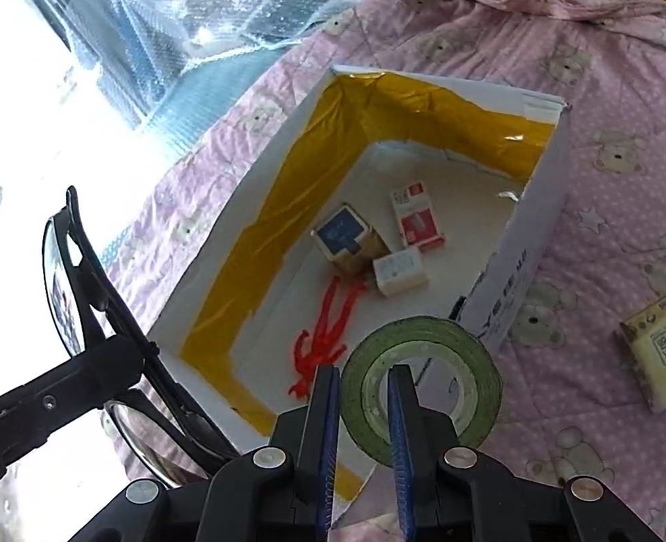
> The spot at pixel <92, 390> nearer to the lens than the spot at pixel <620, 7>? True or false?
True.
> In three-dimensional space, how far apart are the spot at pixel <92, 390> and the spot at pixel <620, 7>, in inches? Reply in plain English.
Straight-line distance, the spot at pixel <92, 390> to the spot at pixel <620, 7>: 22.5 inches.
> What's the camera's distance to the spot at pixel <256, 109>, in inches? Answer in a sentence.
Along the camera's viewing axis, the spot at pixel <256, 109> is 21.8 inches out.
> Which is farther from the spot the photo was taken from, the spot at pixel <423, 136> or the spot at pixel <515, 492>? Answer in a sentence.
Ranking the spot at pixel <423, 136> and the spot at pixel <515, 492> by depth, the farther comes out as the spot at pixel <423, 136>.
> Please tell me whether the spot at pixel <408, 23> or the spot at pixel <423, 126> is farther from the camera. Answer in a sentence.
Ranking the spot at pixel <408, 23> and the spot at pixel <423, 126> by depth, the farther comes out as the spot at pixel <408, 23>.
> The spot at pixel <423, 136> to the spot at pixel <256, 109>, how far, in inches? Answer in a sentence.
Going straight from the spot at pixel <423, 136> to the spot at pixel <256, 109> covers 10.9 inches.
